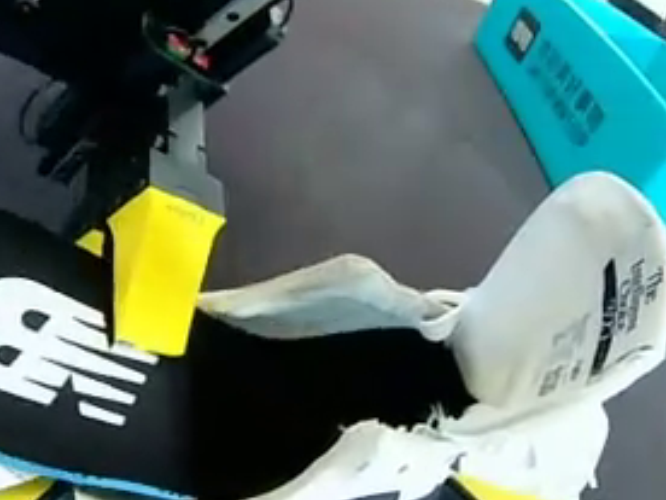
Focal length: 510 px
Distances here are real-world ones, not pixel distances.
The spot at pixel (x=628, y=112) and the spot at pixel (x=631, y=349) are 337 mm apart.
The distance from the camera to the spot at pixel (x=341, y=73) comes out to 449 mm.
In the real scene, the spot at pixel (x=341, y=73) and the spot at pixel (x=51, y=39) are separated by 331 mm, point to point.
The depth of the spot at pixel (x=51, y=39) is 146 mm.
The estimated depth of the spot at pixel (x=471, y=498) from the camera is 94 mm.
